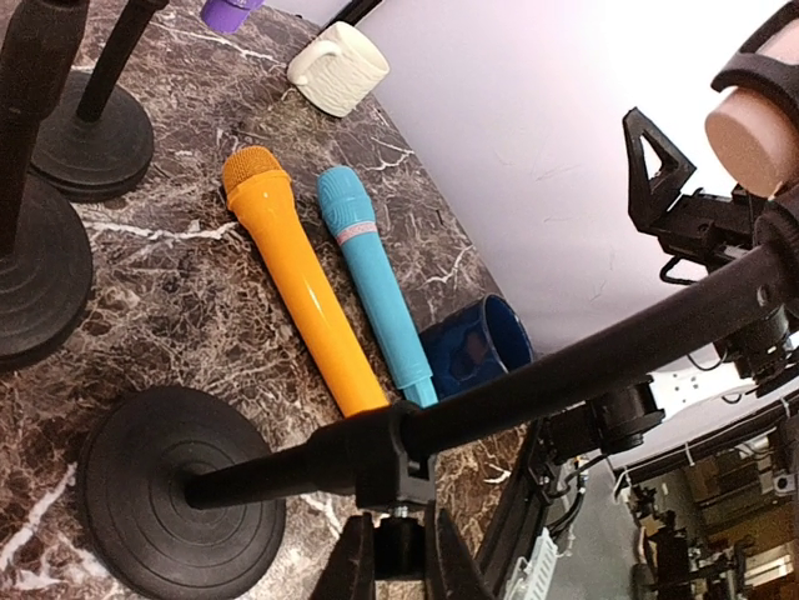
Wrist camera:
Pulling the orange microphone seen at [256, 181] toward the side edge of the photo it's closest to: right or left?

left

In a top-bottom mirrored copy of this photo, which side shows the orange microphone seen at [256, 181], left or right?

left

